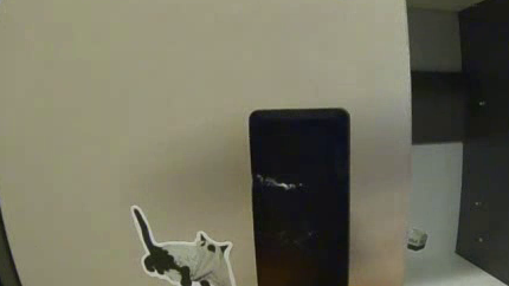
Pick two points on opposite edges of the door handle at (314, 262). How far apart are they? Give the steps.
Real span ~ 2.8 cm
Edge pixels: (255, 263), (348, 262)
Span in the image = sqrt((348 - 255)**2 + (263 - 262)**2) = 93 px
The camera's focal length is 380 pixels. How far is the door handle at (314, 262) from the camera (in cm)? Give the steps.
Depth = focal length * real span / span in the image = 380 * 2.8 / 93 = 11.4 cm
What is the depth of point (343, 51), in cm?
14.6
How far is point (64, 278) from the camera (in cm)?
18.0
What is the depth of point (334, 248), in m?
0.107
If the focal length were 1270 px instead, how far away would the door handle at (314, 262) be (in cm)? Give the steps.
Depth = focal length * real span / span in the image = 1270 * 2.8 / 93 = 38.2 cm
